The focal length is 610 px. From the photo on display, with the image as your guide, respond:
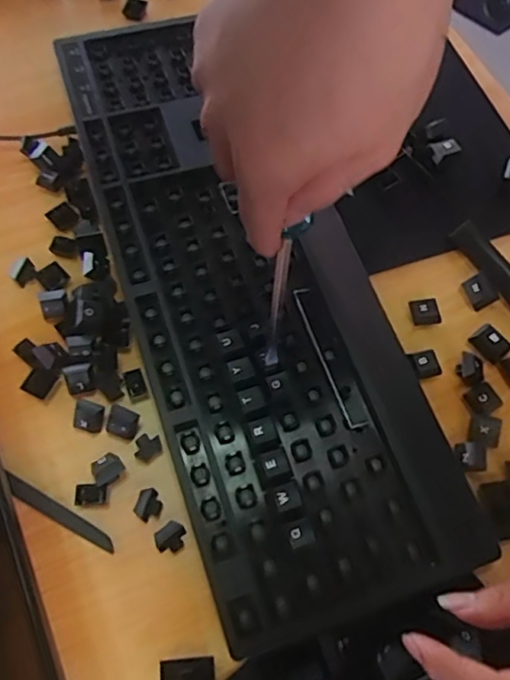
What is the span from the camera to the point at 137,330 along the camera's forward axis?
0.370 m

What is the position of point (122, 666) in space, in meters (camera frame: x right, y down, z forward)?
(-0.068, 0.167, 0.311)

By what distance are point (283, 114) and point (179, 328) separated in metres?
0.192

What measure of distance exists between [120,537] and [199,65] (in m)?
0.245

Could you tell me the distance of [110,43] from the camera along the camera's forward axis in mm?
465

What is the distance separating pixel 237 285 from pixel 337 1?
216 millimetres

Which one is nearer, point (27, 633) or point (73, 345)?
point (27, 633)

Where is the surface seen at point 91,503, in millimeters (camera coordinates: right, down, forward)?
(-92, 92, 342)

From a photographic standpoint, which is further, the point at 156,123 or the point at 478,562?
the point at 156,123

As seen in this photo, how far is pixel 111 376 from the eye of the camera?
0.367 meters

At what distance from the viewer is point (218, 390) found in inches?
14.19

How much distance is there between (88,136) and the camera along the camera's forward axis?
0.425m

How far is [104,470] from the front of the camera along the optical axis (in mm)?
339

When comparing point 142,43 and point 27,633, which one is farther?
point 142,43

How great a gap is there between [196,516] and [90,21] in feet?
1.374

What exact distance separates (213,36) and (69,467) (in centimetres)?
24.4

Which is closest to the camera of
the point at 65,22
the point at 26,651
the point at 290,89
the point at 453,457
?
the point at 290,89

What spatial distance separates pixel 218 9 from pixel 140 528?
0.850ft

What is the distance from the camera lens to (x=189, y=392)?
357 mm

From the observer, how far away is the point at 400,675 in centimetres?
30.3

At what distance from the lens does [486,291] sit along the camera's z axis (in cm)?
39.7

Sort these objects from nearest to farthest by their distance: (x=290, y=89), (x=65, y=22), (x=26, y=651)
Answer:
(x=290, y=89)
(x=26, y=651)
(x=65, y=22)

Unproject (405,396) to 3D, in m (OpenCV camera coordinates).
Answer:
(0.093, 0.035, 0.380)
